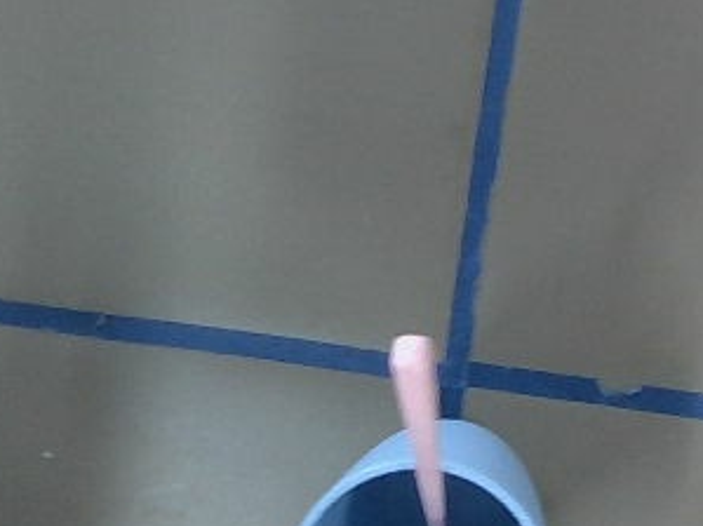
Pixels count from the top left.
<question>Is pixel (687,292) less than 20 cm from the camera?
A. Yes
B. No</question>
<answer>B</answer>
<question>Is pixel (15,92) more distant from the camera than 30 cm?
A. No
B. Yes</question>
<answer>B</answer>
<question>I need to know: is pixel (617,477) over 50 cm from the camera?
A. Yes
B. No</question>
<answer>B</answer>
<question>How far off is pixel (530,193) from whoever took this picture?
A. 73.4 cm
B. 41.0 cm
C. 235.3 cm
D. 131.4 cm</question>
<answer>B</answer>
